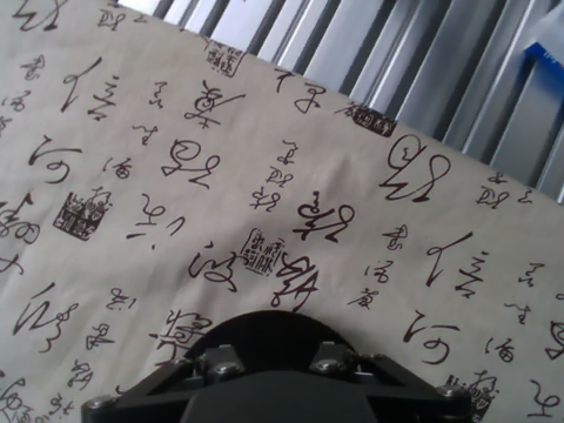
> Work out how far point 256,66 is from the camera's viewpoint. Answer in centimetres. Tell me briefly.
From the viewpoint of this photo, point 256,66 is 39.1 centimetres away.
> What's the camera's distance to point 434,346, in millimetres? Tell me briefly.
From the lens, point 434,346 is about 371 millimetres away.
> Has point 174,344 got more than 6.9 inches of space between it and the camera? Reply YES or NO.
YES
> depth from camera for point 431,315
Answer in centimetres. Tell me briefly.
The camera sees point 431,315 at a depth of 37.5 centimetres.
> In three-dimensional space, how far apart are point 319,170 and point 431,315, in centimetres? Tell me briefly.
Point 431,315 lies at a distance from point 319,170 of about 13.0 centimetres.
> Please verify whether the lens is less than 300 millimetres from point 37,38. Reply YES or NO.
NO
